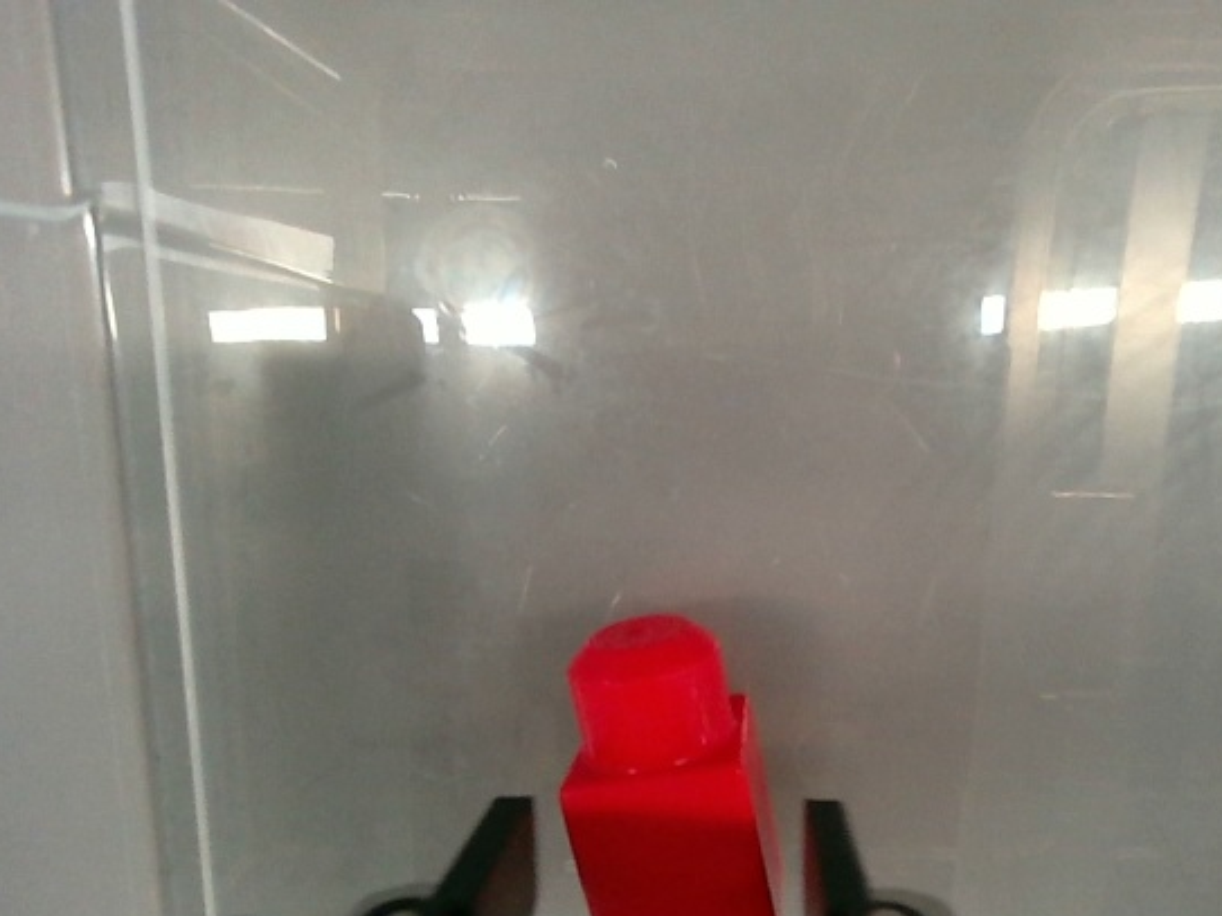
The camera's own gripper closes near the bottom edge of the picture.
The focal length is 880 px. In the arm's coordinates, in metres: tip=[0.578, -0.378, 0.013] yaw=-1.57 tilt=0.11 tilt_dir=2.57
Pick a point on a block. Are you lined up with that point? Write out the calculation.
Block: pixel (660, 822)
Where the gripper would land: (665, 879)
Offset right in the picture: about 0.003 m
Offset up in the picture: about 0.024 m
Picture right, in the arm's axes = (cos(yaw), sin(yaw)) = (cos(-1.57), sin(-1.57)) = (0.001, -1.000)
Picture up, in the arm's axes = (-sin(yaw), cos(yaw)) = (1.000, 0.001)
Move = offset right * picture right + offset up * picture up = 0.003 * (0.001, -1.000) + 0.024 * (1.000, 0.001) = (0.024, -0.003) m
Goal = tip + move = (0.578, -0.378) + (0.024, -0.003) = (0.602, -0.381) m
Length of the move = sqrt(0.024^2 + (-0.003)^2) = 0.024 m
Lined up (within 0.02 m)? 0.024 >= 0.02, so no
